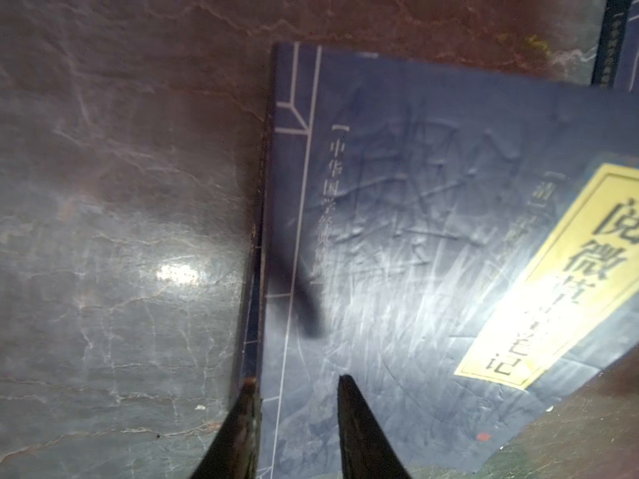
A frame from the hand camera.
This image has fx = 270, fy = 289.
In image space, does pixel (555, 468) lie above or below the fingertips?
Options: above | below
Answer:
below
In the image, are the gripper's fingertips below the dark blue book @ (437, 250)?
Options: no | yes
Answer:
yes
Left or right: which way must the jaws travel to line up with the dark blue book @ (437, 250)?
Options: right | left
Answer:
right
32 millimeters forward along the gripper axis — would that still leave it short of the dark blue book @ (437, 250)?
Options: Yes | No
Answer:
No
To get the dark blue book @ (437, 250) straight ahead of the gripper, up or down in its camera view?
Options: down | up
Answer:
up
